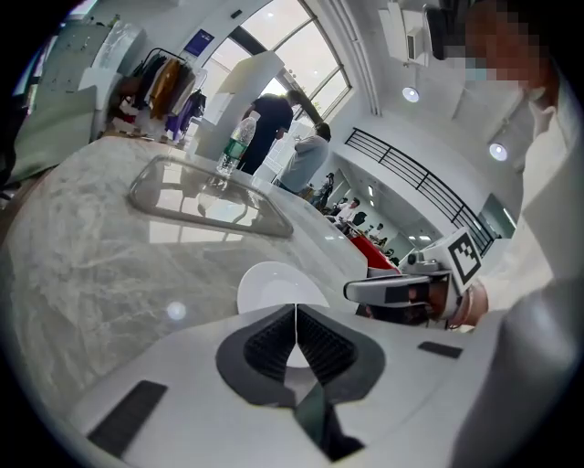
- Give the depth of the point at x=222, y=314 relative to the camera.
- 12.0 centimetres
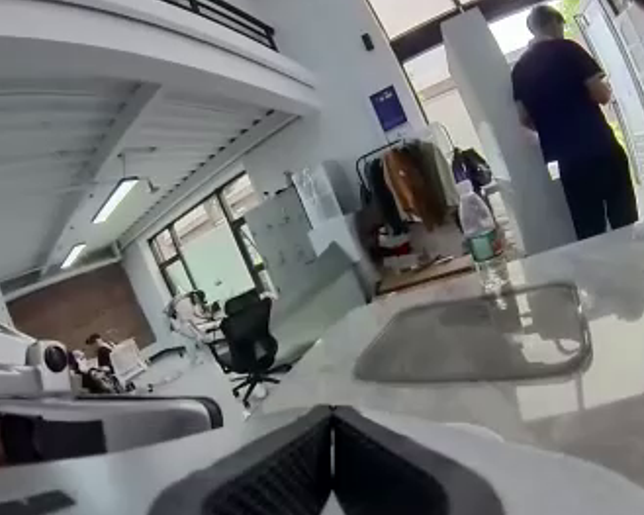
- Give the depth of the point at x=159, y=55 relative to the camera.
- 157.7 centimetres
